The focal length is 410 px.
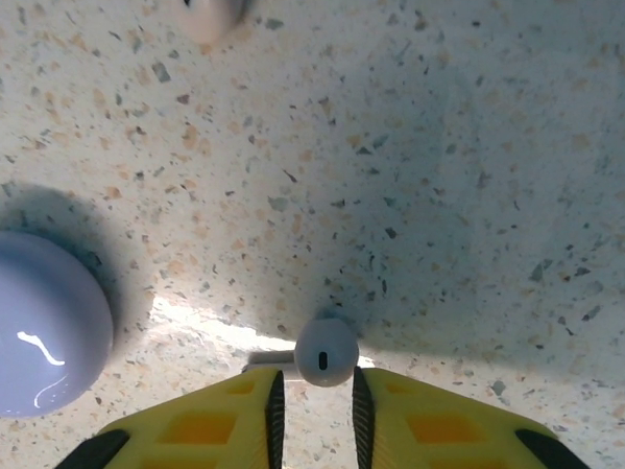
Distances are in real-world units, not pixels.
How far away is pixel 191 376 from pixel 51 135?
73mm

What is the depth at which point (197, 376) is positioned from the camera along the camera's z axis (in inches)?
4.51

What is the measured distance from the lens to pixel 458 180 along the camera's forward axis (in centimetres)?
9.0

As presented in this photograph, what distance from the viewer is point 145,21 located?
9.1 cm

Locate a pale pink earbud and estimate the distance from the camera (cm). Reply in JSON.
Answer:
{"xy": [209, 3], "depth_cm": 7.8}

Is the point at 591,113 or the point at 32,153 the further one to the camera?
the point at 32,153

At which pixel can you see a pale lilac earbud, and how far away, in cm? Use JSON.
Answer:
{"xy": [326, 351], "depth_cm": 9.6}

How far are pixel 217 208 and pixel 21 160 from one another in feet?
0.176

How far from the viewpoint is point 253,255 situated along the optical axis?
10.2 cm

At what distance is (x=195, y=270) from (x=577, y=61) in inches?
3.83

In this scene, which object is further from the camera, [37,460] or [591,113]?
[37,460]

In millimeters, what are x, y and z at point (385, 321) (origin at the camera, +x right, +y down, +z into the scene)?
(18, 22, 102)

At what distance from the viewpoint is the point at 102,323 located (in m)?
0.103

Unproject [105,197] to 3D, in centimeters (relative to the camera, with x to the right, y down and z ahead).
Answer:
(-5.3, -0.9, 10.4)

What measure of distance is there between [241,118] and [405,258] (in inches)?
1.97

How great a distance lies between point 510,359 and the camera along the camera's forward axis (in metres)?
0.100

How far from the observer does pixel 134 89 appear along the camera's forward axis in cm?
9.5

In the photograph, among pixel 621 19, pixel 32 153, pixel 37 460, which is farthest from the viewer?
pixel 37 460

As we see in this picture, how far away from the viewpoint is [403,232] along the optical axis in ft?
0.313

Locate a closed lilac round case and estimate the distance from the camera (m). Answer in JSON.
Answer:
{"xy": [34, 330], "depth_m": 0.094}
